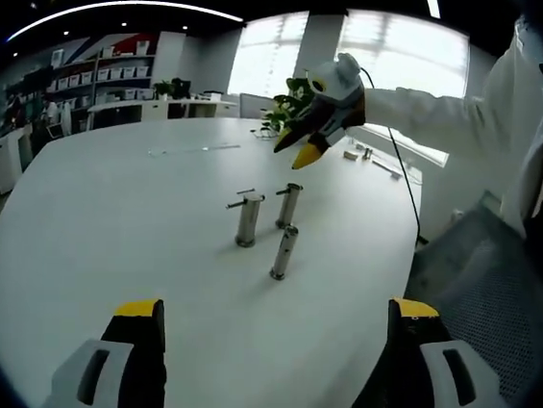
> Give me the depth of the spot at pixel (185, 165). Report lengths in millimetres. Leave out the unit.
428
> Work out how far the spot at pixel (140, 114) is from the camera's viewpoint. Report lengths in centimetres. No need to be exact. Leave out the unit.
218
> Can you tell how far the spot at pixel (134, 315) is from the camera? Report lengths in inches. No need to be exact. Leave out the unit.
3
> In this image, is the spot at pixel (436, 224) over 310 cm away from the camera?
no
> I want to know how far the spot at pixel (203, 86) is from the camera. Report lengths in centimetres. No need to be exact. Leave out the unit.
439
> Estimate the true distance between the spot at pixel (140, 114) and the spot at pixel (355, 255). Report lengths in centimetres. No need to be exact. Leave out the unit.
300
